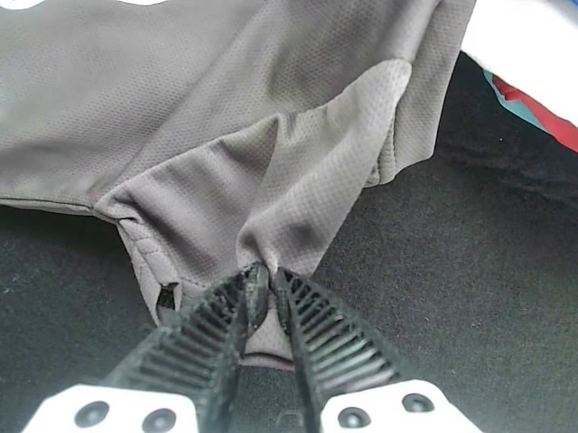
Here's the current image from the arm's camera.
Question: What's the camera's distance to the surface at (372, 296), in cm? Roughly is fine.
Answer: 22

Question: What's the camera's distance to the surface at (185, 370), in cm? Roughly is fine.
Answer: 9

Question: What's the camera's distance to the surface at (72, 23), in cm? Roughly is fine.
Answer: 18

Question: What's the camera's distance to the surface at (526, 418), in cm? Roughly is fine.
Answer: 23

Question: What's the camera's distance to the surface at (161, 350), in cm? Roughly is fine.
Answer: 9

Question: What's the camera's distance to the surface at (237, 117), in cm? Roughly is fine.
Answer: 17

